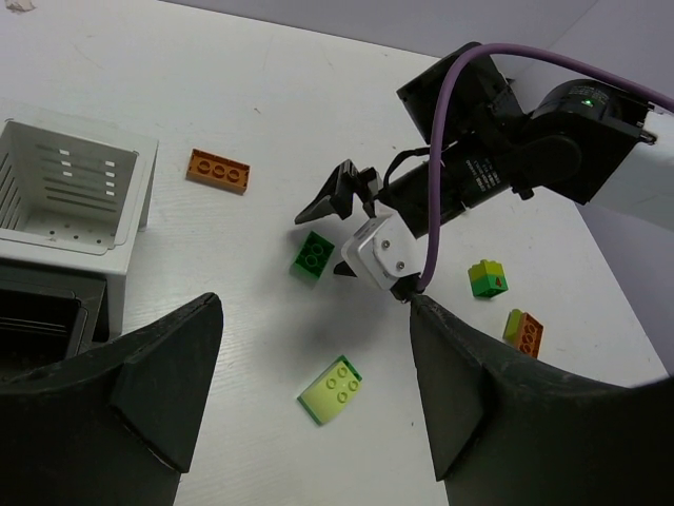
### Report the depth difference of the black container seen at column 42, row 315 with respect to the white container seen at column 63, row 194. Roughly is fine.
-7 centimeters.

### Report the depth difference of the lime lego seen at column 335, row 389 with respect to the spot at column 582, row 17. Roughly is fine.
-40 centimeters.

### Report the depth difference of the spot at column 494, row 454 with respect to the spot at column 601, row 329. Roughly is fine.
-57 centimeters.

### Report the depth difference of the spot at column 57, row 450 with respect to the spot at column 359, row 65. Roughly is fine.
-59 centimeters.

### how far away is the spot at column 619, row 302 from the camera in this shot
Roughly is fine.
70 centimeters.

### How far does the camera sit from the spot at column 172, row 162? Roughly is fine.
44 centimeters.

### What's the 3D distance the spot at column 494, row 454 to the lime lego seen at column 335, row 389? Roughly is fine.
32 centimeters.

